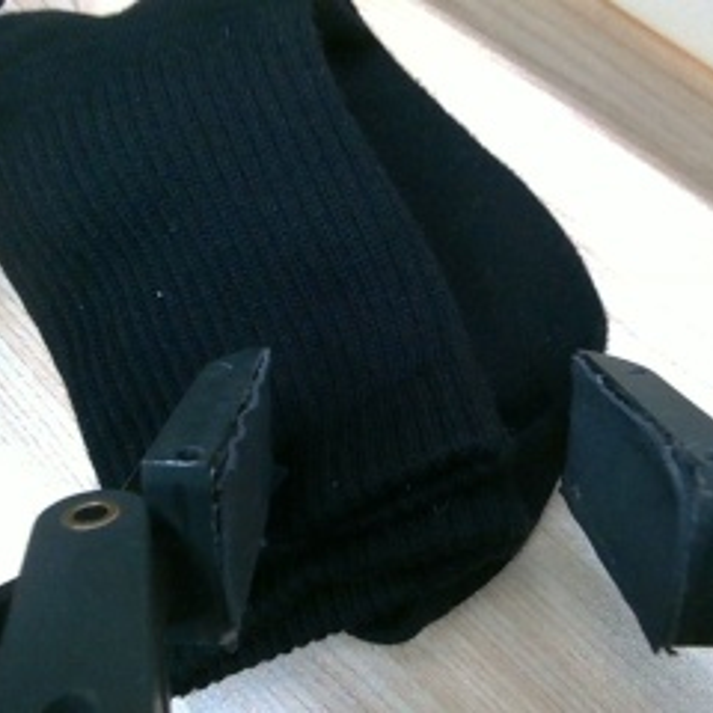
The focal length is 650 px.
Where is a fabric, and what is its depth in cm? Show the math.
Pixel: (200, 158)
Endpoints: (67, 385), (491, 157)
Apparent size = sqrt((491 - 67)^2 + (385 - 157)^2) = 481 px
Real size: about 8.6 cm
Depth = focal length * real size / apparent size = 650 * 8.6 / 481 = 11.6 cm
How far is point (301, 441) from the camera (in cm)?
9.6
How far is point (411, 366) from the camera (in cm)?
9.5
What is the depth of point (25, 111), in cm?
11.3
